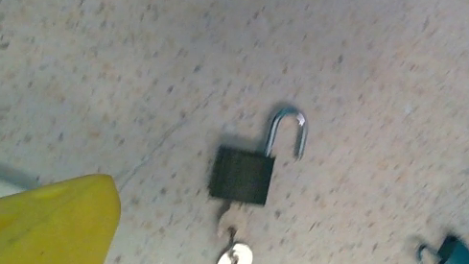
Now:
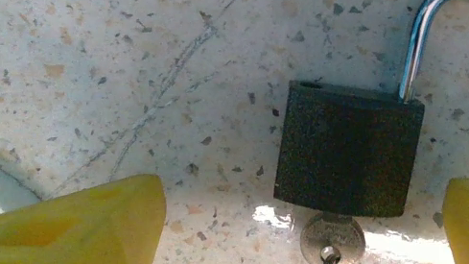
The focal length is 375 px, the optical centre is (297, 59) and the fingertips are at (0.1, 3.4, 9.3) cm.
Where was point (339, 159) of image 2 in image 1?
[241, 177]
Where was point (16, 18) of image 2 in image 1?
[77, 106]
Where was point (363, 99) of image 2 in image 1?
[253, 152]
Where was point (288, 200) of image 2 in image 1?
[216, 195]
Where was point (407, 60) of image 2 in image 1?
[268, 139]
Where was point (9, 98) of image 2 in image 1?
[59, 148]
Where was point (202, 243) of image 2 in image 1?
[161, 235]
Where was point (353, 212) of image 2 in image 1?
[246, 202]
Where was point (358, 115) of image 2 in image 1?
[251, 158]
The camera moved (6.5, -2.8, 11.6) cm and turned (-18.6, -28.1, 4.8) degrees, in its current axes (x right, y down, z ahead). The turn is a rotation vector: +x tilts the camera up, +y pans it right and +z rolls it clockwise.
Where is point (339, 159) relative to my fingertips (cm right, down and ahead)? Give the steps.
Same point in image 1: (241, 177)
Lens distortion: small
Without the rotation = (241, 177) rotated by (18.6, 28.1, -4.8) degrees = (435, 48)
Disparity in y = 48 - 159 = -111 px
Pixels from centre = 48 - 59 = -11 px
Depth = (focal length × move down - pixels from centre × move ahead) / disparity = (375 × (-2.8) - (-11) × 11.6) / (-111) = (-1050 - (-127.6)) / (-111) = -922.4 / (-111) = 8.3 cm
Right of the camera = (x - centre x) × depth / focal length = (339 - 297) × 8.3 / 375 = 0.9 cm
Down from the camera = (y - centre y) × depth / focal length = (159 - 59) × 8.3 / 375 = 2.2 cm
From the fingertips = (right, down, depth) - fingertips = (0.9, 2.2, 8.3) - (0.1, 3.4, 9.3) = (0.8, -1.2, -1.0) cm
Is that point where the fingertips would close? maybe
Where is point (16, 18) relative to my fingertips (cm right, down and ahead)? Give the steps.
Same point in image 1: (77, 106)
Lens distortion: small
Without the rotation = (77, 106) rotated by (18.6, 28.1, -4.8) degrees = (281, -8)
Disparity in x = 281 - 16 = 265 px
Pixels from centre = 281 - 297 = -16 px
Depth = (focal length × move right - pixels from centre × move ahead) / disparity = (375 × 6.5 - (-16) × 11.6) / 265 = (2437.5 - (-185.6)) / 265 = 2623.1 / 265 = 9.9 cm
Right of the camera = (x - centre x) × depth / focal length = (16 - 297) × 9.9 / 375 = -7.4 cm
Down from the camera = (y - centre y) × depth / focal length = (18 - 59) × 9.9 / 375 = -1.1 cm
From the fingertips = (right, down, depth) - fingertips = (-7.4, -1.1, 9.9) - (0.1, 3.4, 9.3) = (-7.5, -4.5, 0.6) cm
Is that point where the fingertips would close? no
